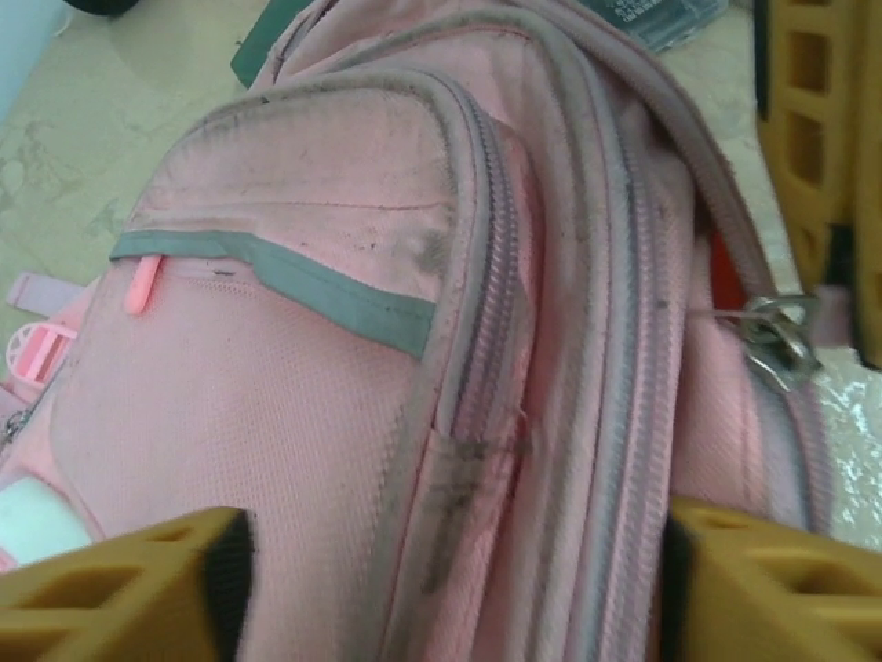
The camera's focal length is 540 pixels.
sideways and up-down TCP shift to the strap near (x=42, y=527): 0.150 m to the left and 0.083 m down
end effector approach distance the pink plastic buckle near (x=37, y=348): 0.151 m
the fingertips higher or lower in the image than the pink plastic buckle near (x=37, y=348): lower
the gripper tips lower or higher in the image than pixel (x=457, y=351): lower
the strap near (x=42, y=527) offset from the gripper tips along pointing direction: 0.076 m
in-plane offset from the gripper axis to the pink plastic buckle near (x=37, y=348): 0.190 m to the left and 0.047 m down
